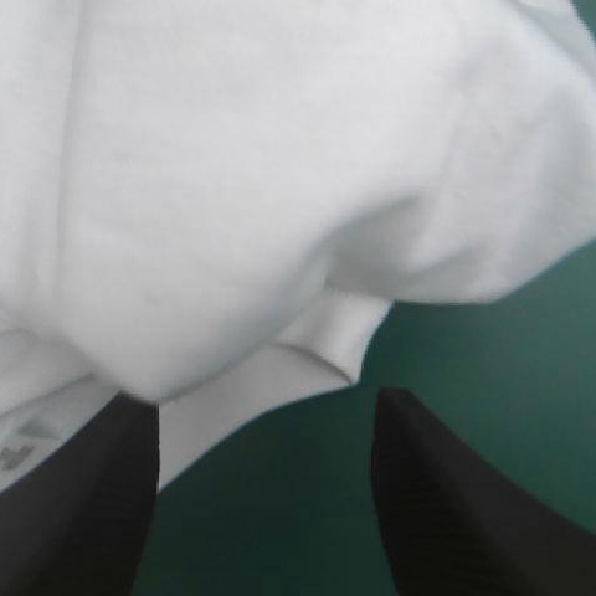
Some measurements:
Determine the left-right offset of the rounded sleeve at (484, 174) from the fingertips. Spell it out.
Right: thirty-nine millimetres.
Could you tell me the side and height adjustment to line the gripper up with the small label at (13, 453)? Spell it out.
Left: sixty-three millimetres, down: twenty-five millimetres.
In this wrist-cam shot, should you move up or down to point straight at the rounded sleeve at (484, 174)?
Up.
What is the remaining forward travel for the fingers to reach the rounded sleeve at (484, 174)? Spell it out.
Eight millimetres.
